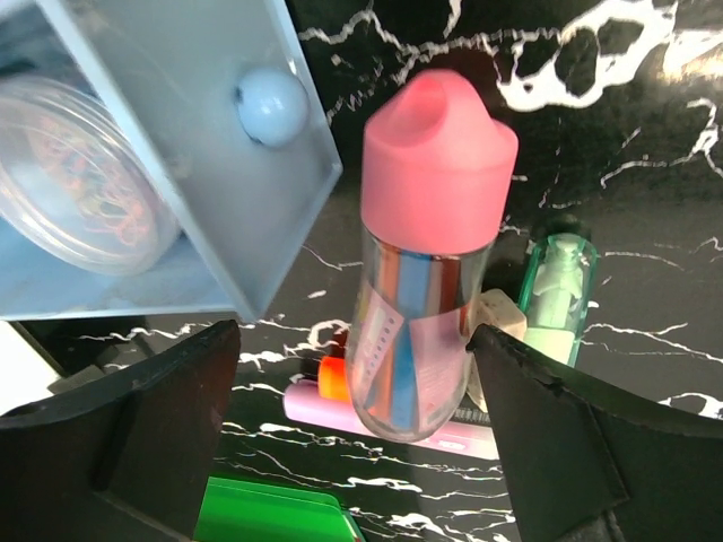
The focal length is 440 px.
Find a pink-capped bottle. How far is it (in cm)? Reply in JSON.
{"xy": [437, 157], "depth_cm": 10.6}
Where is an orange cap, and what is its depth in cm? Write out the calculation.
Location: (332, 373)
Edges: (328, 355), (335, 399)
Apparent size = √((335 − 328)² + (399 − 355)²) = 45 px
Real size ≈ 2.2 cm
Depth = focal length × real size ÷ apparent size = 440 × 2.2 ÷ 45 = 21.5 cm
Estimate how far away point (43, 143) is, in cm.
12.3
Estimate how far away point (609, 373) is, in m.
0.19
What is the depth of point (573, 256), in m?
0.15
